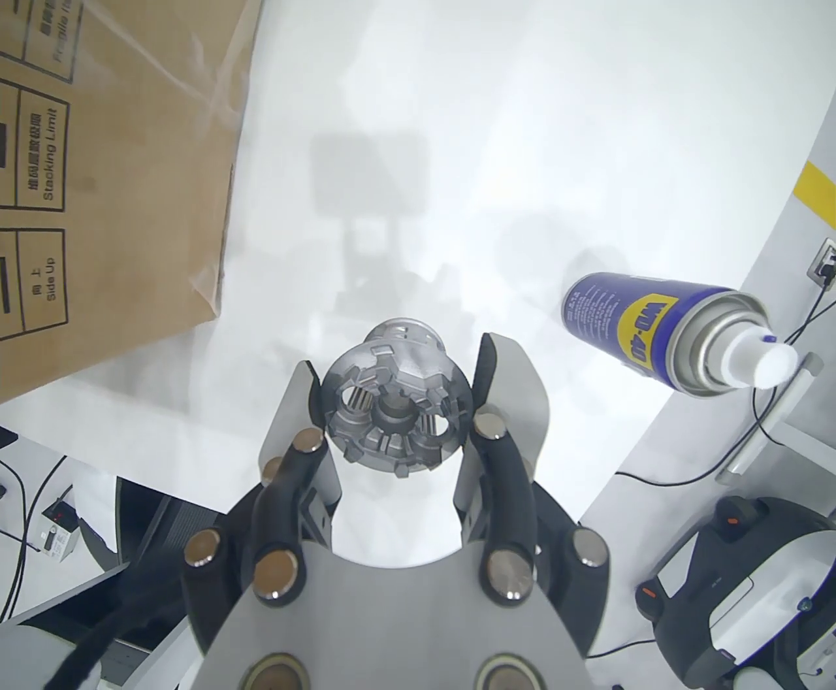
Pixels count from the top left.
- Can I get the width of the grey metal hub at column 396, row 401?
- ~5.3 centimeters.
